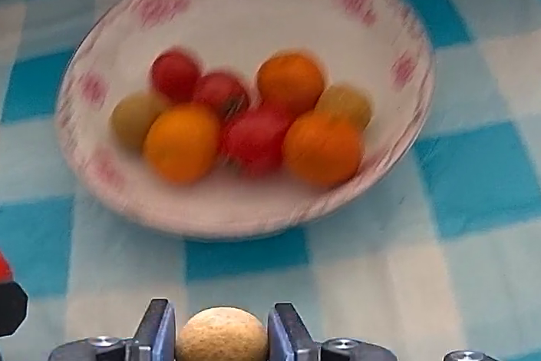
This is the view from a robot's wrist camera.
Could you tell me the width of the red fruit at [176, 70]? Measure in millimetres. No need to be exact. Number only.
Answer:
24
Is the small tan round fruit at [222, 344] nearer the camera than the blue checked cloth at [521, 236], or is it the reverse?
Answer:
small tan round fruit
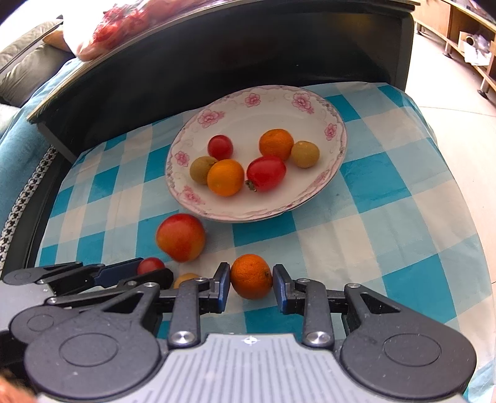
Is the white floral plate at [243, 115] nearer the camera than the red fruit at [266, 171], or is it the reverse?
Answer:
red fruit
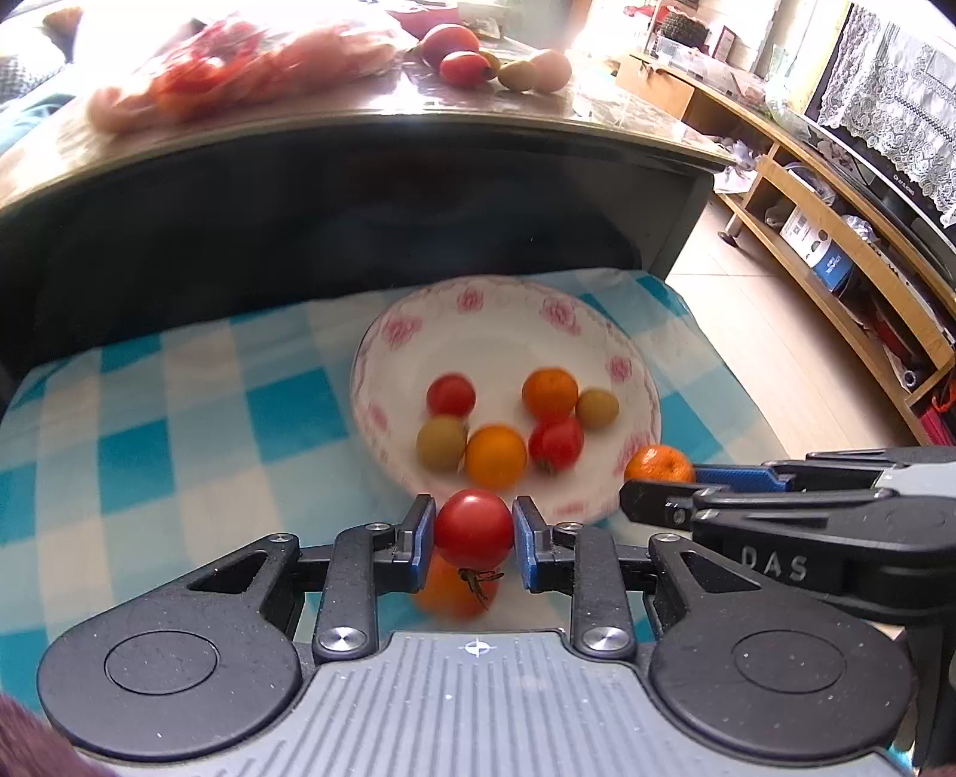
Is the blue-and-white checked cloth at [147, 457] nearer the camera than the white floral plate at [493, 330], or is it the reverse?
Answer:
blue-and-white checked cloth
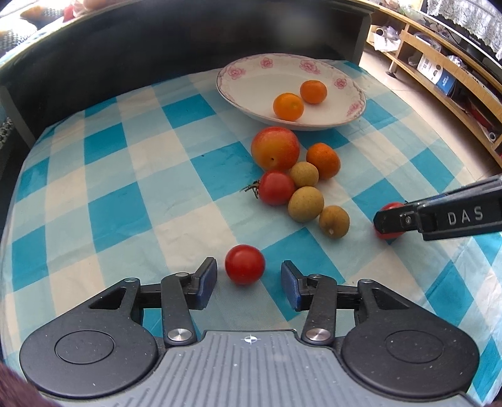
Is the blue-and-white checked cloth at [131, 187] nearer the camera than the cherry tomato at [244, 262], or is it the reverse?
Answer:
cherry tomato
